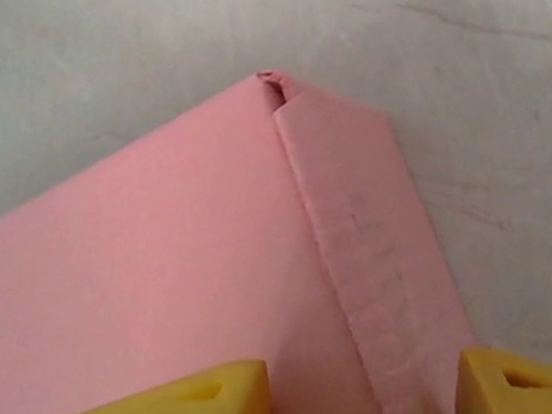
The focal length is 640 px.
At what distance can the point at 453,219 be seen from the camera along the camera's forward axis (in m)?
0.124

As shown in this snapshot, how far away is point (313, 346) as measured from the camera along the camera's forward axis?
0.322 ft

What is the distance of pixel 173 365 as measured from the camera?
0.111 meters

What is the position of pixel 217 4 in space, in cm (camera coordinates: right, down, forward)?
(-1.4, -4.7, 14.8)

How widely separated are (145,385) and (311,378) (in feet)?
0.105

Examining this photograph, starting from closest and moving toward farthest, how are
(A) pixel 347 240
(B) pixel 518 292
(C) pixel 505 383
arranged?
(C) pixel 505 383 < (A) pixel 347 240 < (B) pixel 518 292

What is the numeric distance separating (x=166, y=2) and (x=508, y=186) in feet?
0.300

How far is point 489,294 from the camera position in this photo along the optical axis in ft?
0.397

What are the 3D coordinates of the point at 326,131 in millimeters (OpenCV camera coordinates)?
(8, -13, 105)

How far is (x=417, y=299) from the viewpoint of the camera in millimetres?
111

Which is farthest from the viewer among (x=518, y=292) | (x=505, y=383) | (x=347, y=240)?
(x=518, y=292)

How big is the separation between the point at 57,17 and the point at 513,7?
4.61 inches

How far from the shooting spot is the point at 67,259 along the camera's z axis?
12.4 cm

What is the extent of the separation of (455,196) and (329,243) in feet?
0.125

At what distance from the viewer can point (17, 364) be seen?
0.433 ft

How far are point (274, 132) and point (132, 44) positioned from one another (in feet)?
0.243

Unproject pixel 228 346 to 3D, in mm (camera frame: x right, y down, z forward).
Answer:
(-7, 22, 105)

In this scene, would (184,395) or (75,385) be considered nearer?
(184,395)

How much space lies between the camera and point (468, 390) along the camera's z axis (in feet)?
0.277

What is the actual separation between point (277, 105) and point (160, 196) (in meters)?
0.026

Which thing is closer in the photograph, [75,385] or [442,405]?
[442,405]

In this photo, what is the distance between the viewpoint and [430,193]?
126 millimetres

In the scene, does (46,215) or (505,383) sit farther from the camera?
(46,215)
